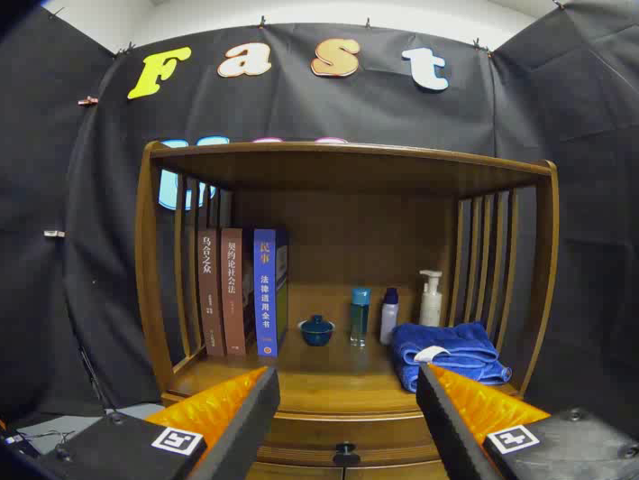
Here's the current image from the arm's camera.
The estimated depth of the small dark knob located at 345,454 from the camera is 310 mm.
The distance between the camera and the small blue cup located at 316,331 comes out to 561 mm.
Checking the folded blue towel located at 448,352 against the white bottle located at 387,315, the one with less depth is the folded blue towel.
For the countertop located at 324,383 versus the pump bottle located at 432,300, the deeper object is the pump bottle.
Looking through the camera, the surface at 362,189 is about 598 mm away.
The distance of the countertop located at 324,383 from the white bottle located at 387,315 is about 224 mm.
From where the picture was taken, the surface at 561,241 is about 739 mm away.
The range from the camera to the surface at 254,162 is 387 mm.
